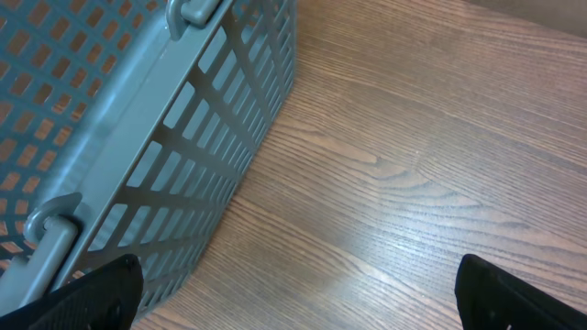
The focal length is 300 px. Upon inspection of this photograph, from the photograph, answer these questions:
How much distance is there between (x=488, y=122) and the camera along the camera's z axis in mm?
372

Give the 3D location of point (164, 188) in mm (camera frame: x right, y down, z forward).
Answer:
(-82, 14, 188)

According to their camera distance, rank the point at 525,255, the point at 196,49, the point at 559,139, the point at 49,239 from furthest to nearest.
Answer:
the point at 559,139 > the point at 525,255 > the point at 196,49 > the point at 49,239

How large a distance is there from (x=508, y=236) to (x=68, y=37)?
0.553m

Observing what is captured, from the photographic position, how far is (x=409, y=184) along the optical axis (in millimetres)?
367

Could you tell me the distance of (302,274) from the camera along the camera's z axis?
1.179 ft

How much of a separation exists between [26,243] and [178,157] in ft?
0.976

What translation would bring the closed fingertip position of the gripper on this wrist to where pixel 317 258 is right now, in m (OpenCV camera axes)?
(0.029, 0.079, 0.266)

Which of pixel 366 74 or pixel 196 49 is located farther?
pixel 366 74

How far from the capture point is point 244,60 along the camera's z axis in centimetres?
21.1

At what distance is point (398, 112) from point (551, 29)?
23.0cm

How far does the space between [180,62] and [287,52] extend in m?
0.185

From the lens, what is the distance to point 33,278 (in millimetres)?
105

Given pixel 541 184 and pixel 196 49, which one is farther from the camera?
pixel 541 184

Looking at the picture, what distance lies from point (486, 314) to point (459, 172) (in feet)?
1.073

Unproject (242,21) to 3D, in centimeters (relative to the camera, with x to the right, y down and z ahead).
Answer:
(-3.3, -9.0, 18.4)

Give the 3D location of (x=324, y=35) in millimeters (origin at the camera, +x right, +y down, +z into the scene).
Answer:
(42, -187, 424)

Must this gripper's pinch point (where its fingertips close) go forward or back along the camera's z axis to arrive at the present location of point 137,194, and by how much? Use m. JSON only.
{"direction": "forward", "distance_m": 0.066}

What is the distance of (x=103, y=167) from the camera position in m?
0.123

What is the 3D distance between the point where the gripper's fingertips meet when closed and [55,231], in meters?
0.089

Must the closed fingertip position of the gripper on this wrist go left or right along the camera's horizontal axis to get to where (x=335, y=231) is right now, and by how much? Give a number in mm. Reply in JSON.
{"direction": "right", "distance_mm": 50}

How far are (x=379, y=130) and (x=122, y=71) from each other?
35.3cm

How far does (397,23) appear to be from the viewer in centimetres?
41.5

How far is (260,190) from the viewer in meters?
0.387

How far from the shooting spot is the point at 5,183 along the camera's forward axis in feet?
1.102

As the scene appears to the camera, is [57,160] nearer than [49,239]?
No

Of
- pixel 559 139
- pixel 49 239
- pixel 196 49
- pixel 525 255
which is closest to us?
pixel 49 239
